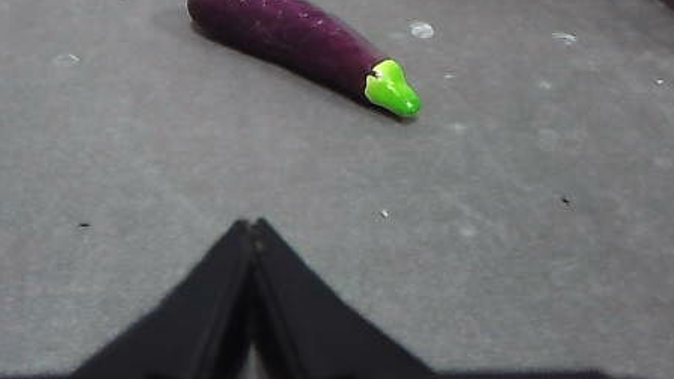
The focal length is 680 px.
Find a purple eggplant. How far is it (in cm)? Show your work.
Position in the image: (300, 38)
Edge pixels: (295, 71), (322, 9)
Apparent size = √((322 - 295)² + (71 - 9)²) = 68 px
Actual size ≈ 4.0 cm
Depth = focal length × actual size / apparent size = 680 × 4.0 / 68 = 40.0 cm
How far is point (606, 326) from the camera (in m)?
0.260
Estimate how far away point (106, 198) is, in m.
0.317
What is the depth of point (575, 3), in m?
0.495
